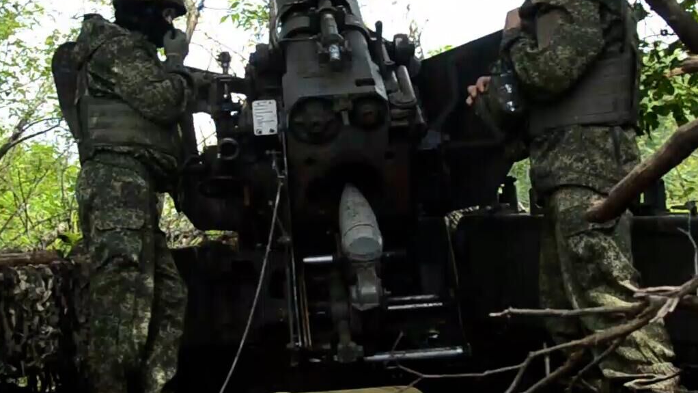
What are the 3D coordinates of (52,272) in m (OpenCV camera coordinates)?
(-1.79, 0.46, 6.92)

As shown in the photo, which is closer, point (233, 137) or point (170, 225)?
point (233, 137)

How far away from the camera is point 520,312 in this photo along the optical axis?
232 cm

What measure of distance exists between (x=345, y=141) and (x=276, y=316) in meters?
1.36

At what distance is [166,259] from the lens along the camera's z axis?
22.3 feet

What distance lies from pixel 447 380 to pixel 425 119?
62.7 inches

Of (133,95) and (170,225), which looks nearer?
(133,95)

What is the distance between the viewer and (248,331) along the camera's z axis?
6.75 m

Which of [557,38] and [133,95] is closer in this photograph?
[557,38]

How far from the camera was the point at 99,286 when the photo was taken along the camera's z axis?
254 inches

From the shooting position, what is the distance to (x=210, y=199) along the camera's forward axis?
23.8 feet

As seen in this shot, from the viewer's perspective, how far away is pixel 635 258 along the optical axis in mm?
5569

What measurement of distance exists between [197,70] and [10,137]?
8089 millimetres

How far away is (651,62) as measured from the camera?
299 inches

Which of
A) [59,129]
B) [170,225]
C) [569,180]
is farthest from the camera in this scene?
[59,129]

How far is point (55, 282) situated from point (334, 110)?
2.02 m

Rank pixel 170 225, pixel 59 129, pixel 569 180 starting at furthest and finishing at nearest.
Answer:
pixel 59 129
pixel 170 225
pixel 569 180

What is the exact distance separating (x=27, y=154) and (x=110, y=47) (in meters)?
10.8

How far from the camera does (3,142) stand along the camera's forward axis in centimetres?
1483

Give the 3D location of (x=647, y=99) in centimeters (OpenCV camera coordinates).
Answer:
(200, -65, 784)

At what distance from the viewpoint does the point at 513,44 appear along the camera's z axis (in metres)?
5.52

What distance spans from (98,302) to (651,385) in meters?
3.54

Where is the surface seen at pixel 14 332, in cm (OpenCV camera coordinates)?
(-192, 78, 661)
